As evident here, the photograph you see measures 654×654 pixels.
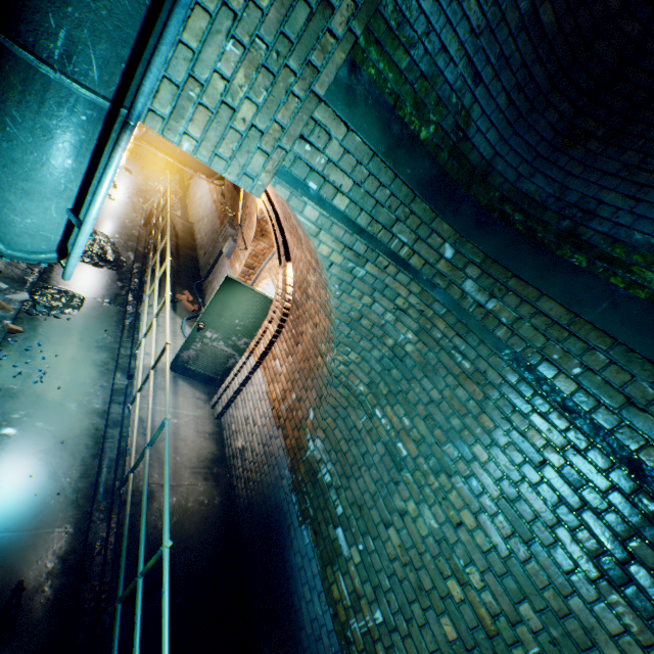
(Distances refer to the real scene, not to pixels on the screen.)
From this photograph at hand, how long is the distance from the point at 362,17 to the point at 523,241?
1930 mm

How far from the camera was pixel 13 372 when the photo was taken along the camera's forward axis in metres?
5.10

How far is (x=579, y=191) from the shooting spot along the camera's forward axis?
2.48 meters

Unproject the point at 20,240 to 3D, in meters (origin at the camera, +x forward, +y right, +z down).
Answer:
(1.57, -1.47, -0.42)

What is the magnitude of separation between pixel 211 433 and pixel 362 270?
3.90 metres

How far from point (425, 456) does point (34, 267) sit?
27.6 ft

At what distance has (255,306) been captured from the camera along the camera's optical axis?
17.8 ft

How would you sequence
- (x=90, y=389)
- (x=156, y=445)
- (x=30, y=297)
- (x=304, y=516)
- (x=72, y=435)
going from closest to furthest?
(x=304, y=516)
(x=156, y=445)
(x=72, y=435)
(x=90, y=389)
(x=30, y=297)

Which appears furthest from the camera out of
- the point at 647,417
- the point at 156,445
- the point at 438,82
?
the point at 156,445

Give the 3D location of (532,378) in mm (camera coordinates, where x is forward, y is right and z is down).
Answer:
(2322, 1462, 366)

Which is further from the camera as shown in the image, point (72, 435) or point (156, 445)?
point (72, 435)

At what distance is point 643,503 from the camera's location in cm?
176

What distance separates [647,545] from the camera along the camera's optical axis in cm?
171

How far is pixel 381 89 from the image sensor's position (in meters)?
2.11

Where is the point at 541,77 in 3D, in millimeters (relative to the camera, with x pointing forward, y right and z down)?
(2391, 1565, -1827)

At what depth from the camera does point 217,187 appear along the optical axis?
1097cm

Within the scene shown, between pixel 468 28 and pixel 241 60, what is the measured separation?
4.84ft

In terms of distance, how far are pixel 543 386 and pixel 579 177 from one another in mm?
1636

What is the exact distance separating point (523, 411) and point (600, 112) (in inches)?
90.2

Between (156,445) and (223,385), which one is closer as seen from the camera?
(156,445)

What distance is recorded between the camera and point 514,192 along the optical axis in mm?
2713

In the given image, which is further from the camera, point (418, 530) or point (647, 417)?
point (418, 530)

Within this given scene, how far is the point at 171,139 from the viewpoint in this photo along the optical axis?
5.88 ft
